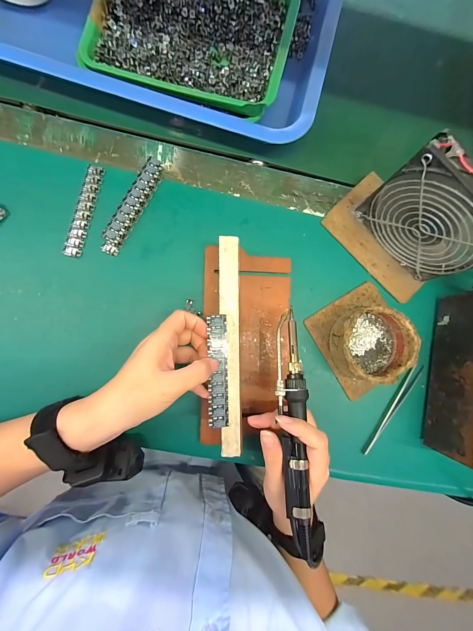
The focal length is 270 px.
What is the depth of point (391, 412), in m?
0.32
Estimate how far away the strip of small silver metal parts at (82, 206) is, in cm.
30.4
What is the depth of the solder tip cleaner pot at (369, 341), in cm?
30.3
